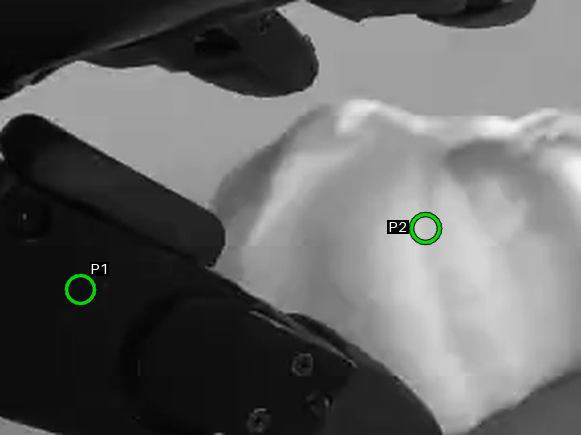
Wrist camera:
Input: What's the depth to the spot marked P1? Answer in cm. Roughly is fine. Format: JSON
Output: {"value_cm": 9}
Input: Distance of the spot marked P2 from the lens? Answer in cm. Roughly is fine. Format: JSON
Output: {"value_cm": 15}
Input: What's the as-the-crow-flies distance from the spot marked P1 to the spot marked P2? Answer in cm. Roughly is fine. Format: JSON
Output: {"value_cm": 8}
